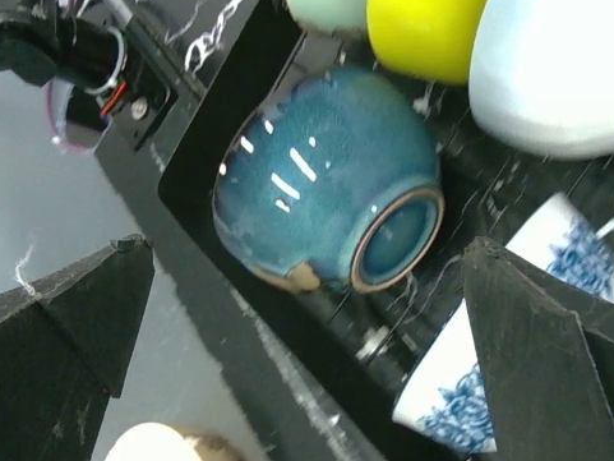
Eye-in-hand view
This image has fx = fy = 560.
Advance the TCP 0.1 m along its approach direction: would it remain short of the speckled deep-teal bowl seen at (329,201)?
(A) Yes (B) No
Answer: (B) No
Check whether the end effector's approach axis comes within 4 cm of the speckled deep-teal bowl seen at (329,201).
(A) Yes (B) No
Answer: (B) No
